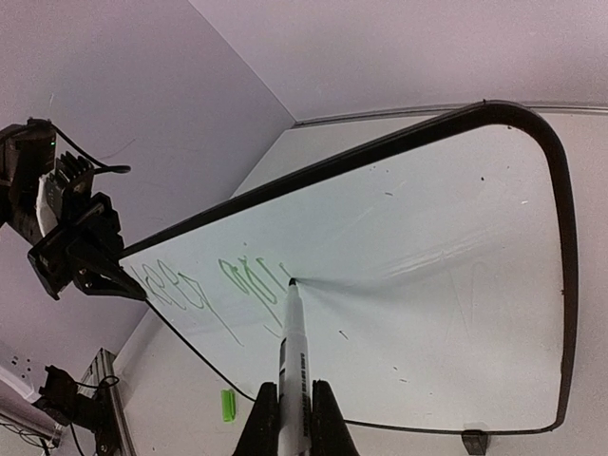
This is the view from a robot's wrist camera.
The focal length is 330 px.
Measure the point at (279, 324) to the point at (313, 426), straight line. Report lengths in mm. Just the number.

108

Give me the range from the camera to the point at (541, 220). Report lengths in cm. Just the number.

7.8

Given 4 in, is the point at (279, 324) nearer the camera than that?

No

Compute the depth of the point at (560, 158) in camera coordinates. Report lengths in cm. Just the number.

6.6

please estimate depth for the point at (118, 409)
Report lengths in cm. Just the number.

49.0

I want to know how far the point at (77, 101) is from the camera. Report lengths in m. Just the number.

0.535

